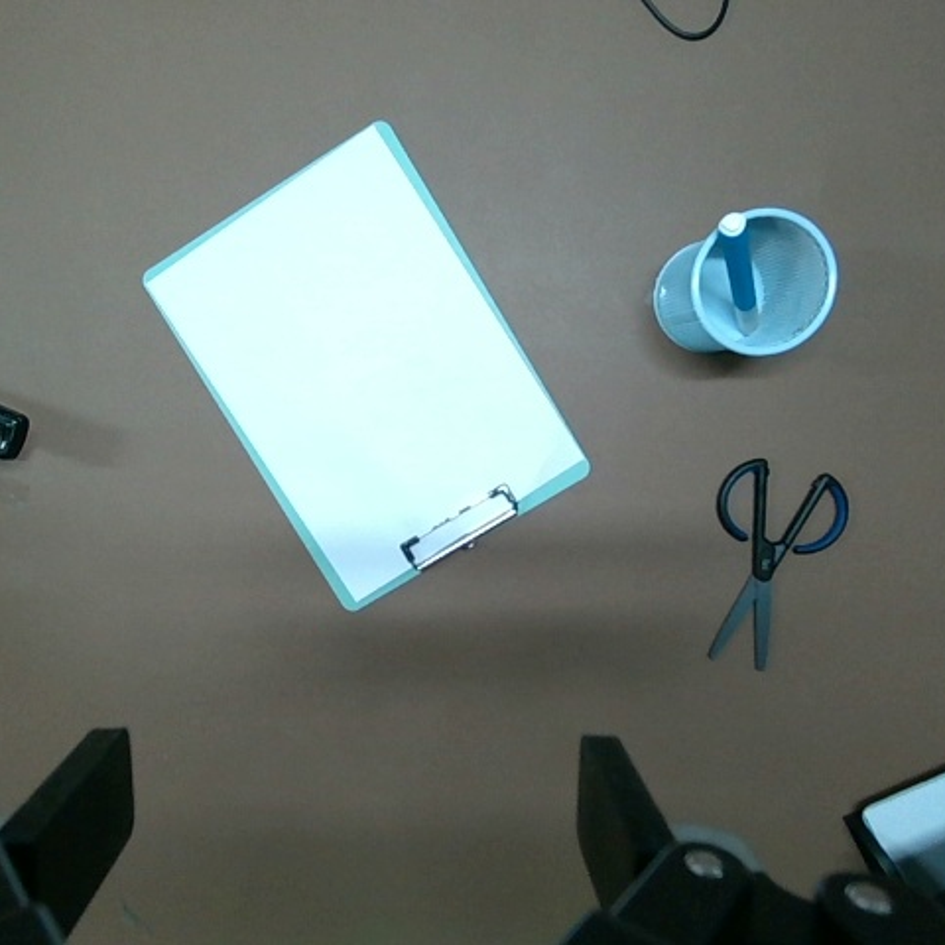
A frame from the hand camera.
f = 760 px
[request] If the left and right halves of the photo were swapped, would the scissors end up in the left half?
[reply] yes
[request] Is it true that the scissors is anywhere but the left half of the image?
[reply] yes
